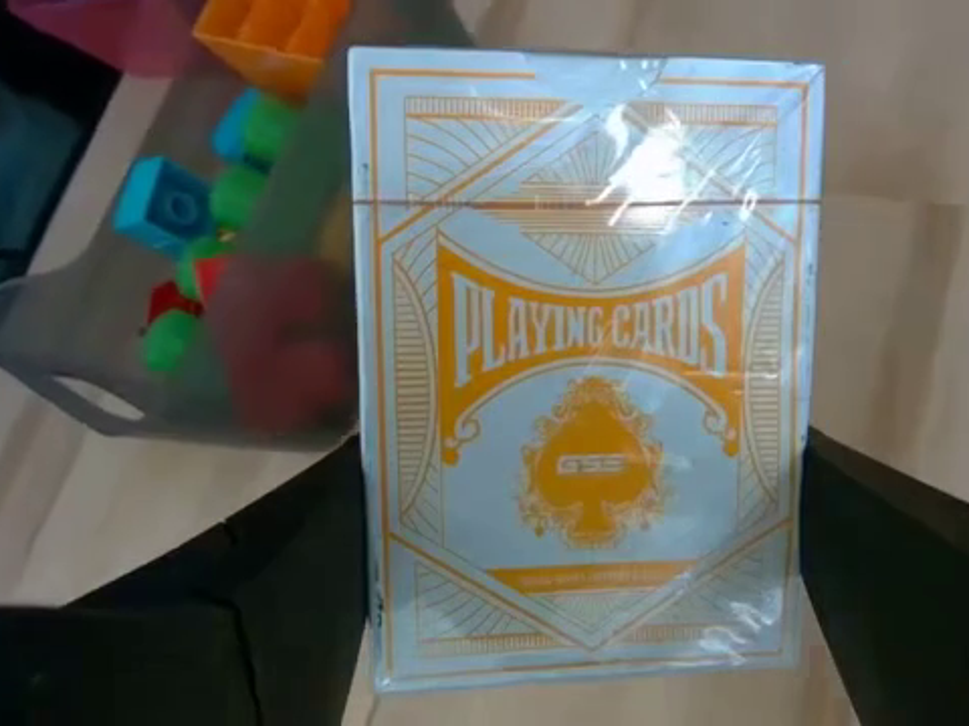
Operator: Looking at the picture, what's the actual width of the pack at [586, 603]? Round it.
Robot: ~6 centimeters
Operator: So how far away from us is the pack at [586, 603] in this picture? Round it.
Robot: ~10 centimeters
